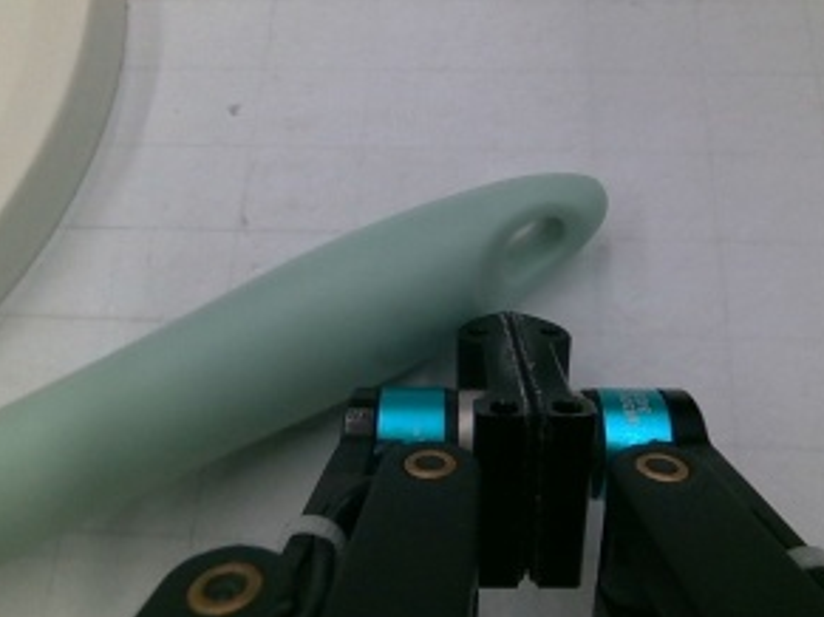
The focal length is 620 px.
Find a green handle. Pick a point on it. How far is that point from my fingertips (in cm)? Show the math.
Where the fingertips would meet: pixel (500, 377), depth ≈ 11.4 cm
Green handle: pixel (352, 312), depth ≈ 10.0 cm
Forward = object depth − fingertip depth = 10.0 − 11.4 = -1.4 cm
Right of the fingertips ≈ -2.5 cm
Down from the fingertips ≈ -1.1 cm
Straight-line distance = √(forward² + right² + down²) = √((-1.4)² + (-2.5)² + (-1.1)²) = 3.1 cm
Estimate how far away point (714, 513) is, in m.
0.062
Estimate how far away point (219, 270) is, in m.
0.124
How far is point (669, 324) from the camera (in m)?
0.117
